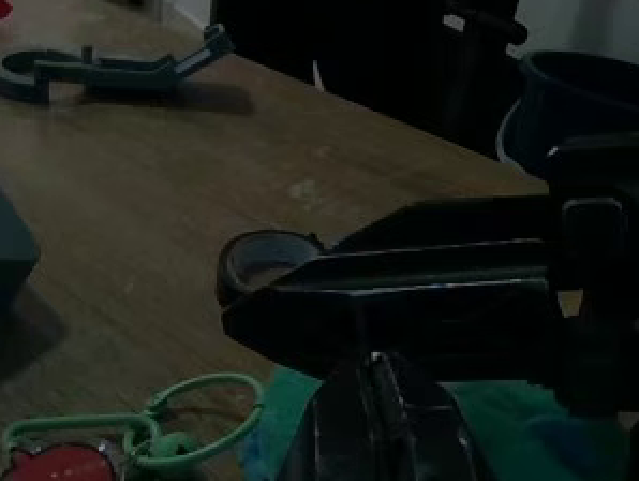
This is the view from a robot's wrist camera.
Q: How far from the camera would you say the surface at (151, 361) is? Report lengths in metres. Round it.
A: about 0.30 m
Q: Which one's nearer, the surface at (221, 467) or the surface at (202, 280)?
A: the surface at (221, 467)
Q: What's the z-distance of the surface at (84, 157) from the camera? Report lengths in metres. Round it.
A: about 0.44 m
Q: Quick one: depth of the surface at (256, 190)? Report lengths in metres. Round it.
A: about 0.43 m
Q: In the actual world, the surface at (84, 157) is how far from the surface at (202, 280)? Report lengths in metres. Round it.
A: about 0.13 m
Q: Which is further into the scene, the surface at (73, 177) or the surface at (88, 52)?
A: the surface at (88, 52)
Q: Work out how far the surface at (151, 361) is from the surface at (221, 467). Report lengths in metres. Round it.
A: about 0.06 m
